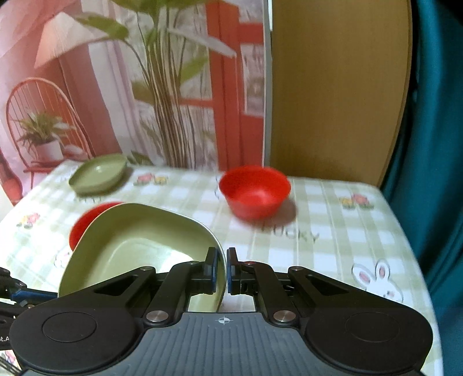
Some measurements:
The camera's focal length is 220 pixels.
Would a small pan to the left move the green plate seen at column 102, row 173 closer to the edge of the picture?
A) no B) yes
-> A)
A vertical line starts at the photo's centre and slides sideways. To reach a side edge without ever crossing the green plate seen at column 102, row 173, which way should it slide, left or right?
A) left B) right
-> B)
